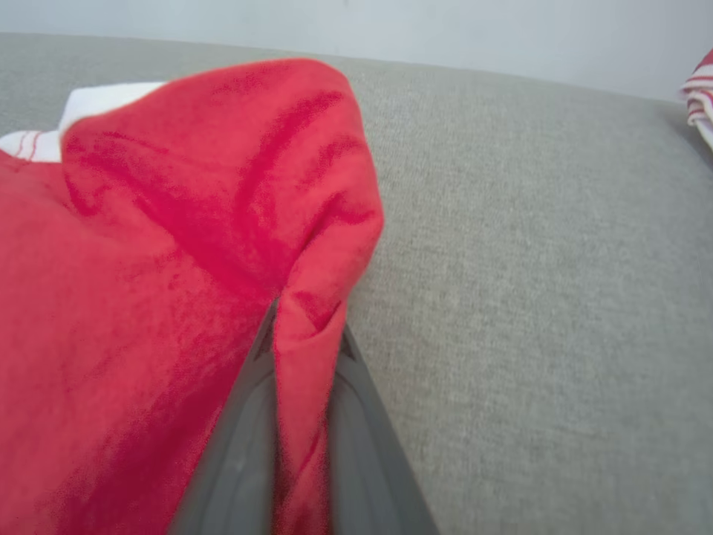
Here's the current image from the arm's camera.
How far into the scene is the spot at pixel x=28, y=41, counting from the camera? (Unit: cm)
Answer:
Around 29.8 cm
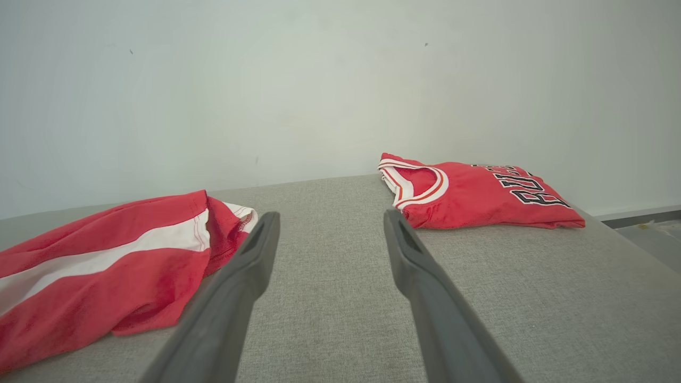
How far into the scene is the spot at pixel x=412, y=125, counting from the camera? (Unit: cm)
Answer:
Around 58.6 cm
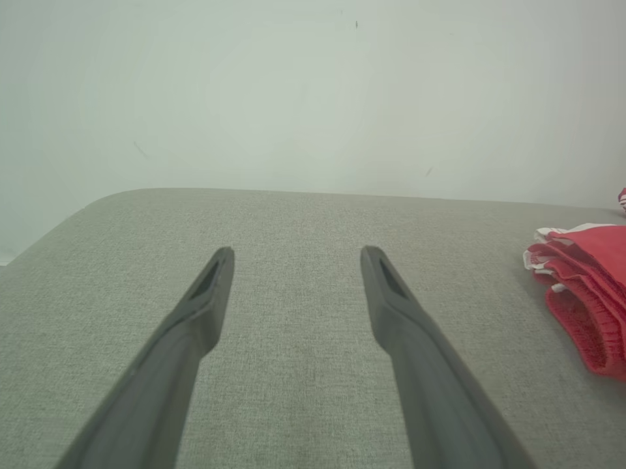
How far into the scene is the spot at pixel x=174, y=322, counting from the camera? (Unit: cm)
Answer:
Around 7.4 cm
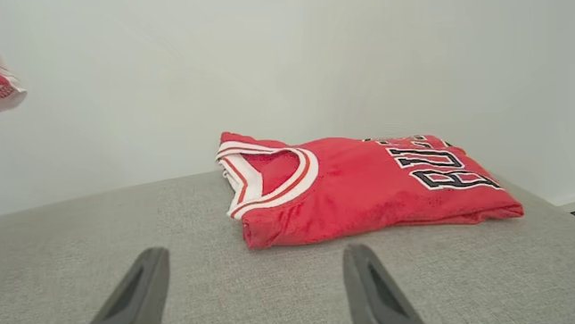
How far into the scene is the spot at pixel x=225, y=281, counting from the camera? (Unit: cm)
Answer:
Around 27.3 cm
